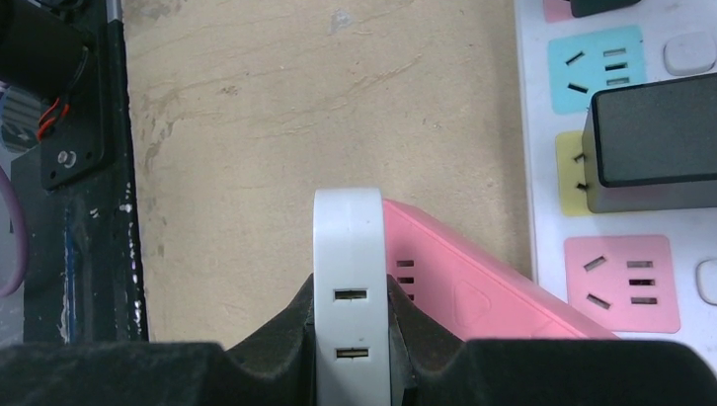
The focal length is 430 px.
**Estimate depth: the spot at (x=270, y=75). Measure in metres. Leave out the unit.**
0.278

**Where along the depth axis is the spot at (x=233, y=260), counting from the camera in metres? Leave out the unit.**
0.258

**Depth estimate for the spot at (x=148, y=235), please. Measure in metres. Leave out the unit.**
0.291

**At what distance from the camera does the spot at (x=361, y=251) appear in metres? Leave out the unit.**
0.096

